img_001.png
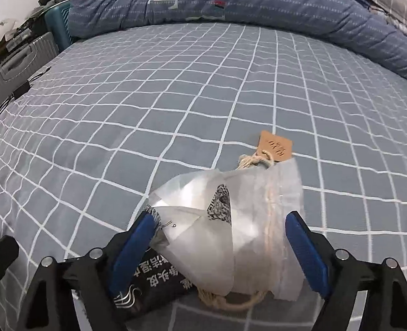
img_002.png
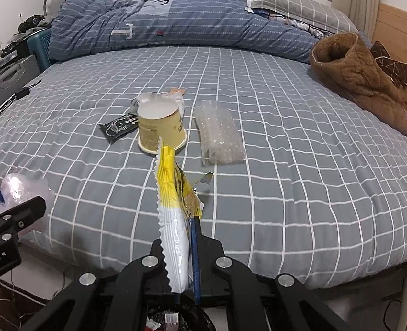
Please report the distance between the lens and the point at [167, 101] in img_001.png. ~23.5 centimeters
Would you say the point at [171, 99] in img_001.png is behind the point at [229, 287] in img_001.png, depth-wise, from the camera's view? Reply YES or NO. YES
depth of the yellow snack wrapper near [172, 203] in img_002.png ~8.5 centimeters
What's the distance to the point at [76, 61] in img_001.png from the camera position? ~42.6 centimeters
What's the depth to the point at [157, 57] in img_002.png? ~73.0 centimeters
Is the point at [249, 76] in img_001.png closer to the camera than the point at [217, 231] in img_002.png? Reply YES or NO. NO
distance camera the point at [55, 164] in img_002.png ~28.4 centimeters
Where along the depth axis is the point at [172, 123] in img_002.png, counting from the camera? ~29.3 centimeters
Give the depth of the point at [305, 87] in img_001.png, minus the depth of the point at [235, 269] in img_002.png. 18.4 centimeters
